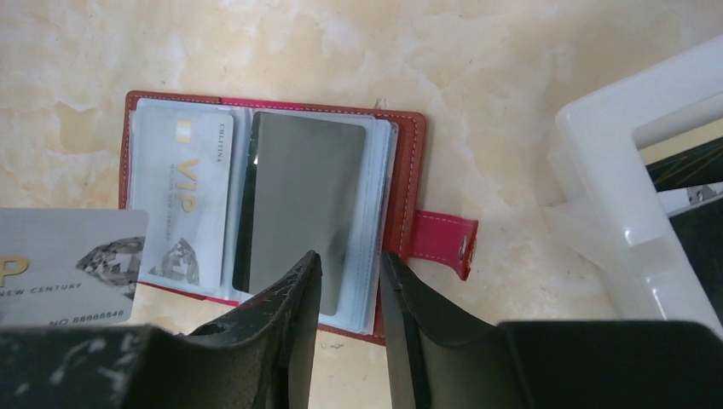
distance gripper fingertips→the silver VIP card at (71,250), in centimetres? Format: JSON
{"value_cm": 10.3}

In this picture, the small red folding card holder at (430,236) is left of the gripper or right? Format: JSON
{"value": "right"}

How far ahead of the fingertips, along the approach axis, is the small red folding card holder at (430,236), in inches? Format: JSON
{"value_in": 0.5}

